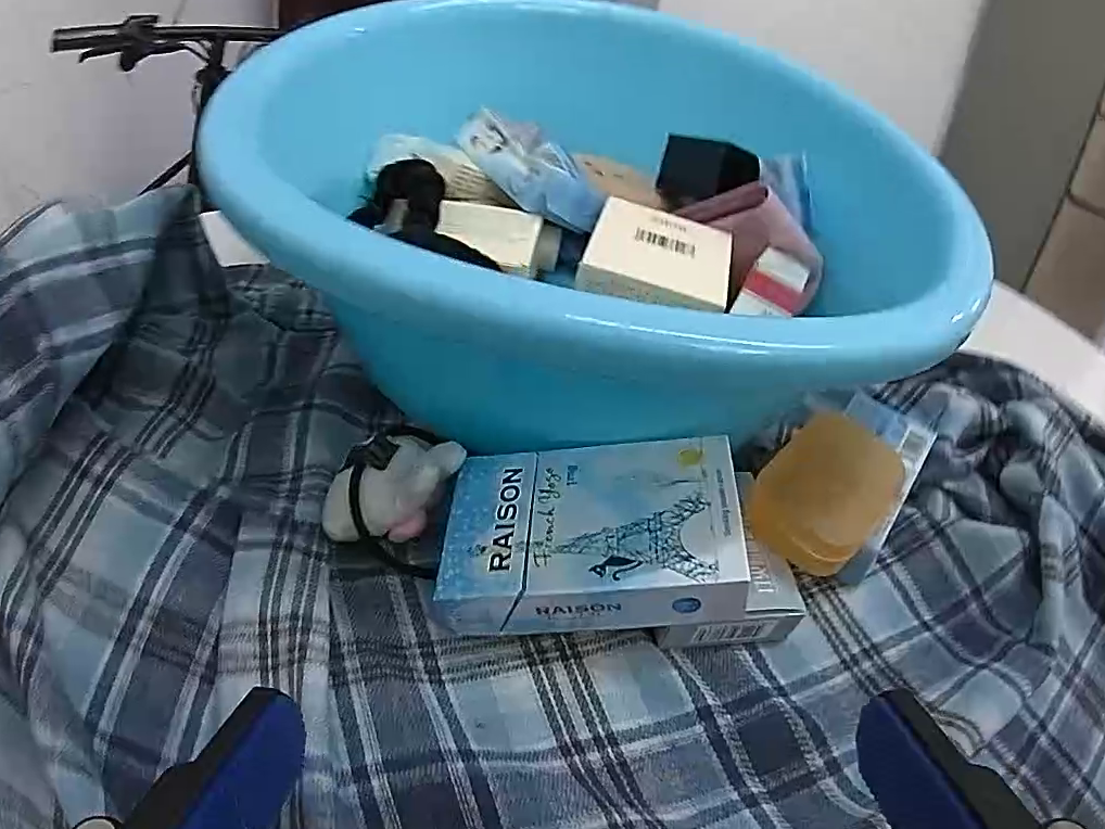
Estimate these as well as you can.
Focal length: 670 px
**Determine the length of the light blue Raison cigarette pack at pixel (x=622, y=534). Answer in a sentence.**
It comes to about 3.4 in.

